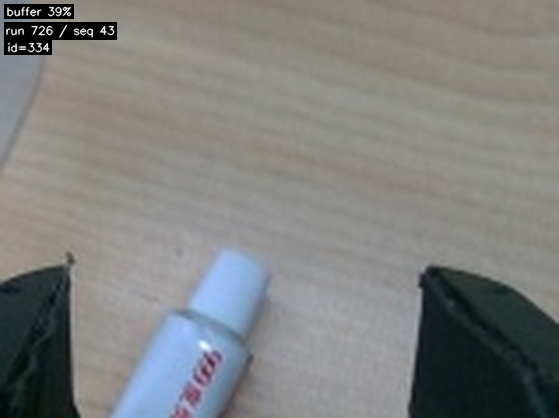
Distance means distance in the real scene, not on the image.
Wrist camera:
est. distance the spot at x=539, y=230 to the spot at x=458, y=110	0.036m.
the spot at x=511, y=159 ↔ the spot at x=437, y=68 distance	0.030m.
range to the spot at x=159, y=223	0.186m.
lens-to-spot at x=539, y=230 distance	0.189m.
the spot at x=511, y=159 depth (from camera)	0.196m.
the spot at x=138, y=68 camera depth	0.201m.
